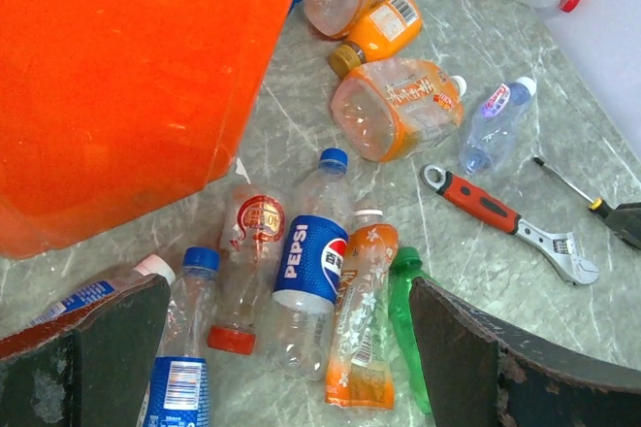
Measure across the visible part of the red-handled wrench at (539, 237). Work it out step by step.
Real span ≈ 24.5 cm
Endpoints: (434, 165), (597, 277)
Span in the image = √((597 − 434)² + (277 − 165)²) = 198 px
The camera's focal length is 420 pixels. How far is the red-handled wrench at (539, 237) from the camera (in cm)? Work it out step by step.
Depth = focal length × real span ÷ span in the image = 420 × 24.5 ÷ 198 = 52.0 cm
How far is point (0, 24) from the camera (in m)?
0.16
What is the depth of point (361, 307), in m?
0.36
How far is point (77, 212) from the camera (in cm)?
32.7
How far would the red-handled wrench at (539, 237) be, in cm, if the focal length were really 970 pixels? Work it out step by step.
Depth = focal length × real span ÷ span in the image = 970 × 24.5 ÷ 198 = 120.0 cm
